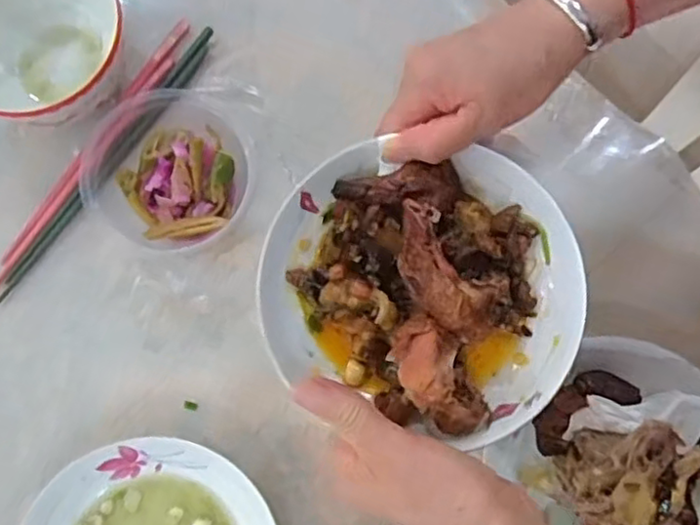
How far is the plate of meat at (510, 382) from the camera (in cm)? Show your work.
Endpoints: (256, 294), (586, 294)
Actual size ≈ 17.1 cm
Apparent size = 586 − 256 = 330 px
Focal length ≈ 650 px
Depth = focal length × actual size ÷ apparent size = 650 × 17.1 ÷ 330 = 33.7 cm
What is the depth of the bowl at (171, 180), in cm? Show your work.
Endpoints: (81, 170), (256, 170)
Actual size ≈ 12.5 cm
Apparent size = 256 − 81 = 175 px
Depth = focal length × actual size ÷ apparent size = 650 × 12.5 ÷ 175 = 46.4 cm
